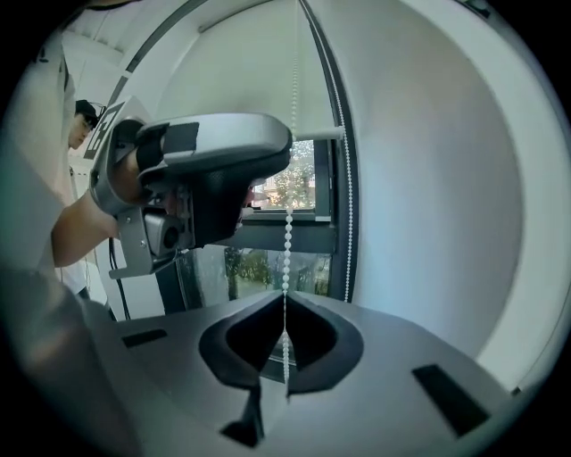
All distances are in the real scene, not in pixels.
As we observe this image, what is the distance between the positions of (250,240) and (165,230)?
0.248m

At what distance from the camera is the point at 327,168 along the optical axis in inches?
10.33

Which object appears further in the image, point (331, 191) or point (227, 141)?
point (331, 191)

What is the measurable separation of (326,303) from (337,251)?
0.232m

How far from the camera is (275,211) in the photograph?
31.4 cm

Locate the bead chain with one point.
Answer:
(287, 231)

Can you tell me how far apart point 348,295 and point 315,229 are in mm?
157

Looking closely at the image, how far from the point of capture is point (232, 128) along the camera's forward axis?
7.9cm

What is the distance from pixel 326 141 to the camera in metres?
0.257

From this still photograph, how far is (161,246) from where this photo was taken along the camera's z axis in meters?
0.093

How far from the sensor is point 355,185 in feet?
0.716

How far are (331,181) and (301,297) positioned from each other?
0.823 feet

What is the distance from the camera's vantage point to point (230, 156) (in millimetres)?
86

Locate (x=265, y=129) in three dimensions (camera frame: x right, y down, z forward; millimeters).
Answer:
(-15, -74, 88)

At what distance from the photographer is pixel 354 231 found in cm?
22.6

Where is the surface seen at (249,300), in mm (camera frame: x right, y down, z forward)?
(-21, 41, 69)

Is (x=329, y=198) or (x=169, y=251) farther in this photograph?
(x=329, y=198)

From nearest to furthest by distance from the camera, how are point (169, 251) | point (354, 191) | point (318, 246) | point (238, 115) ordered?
1. point (238, 115)
2. point (169, 251)
3. point (354, 191)
4. point (318, 246)
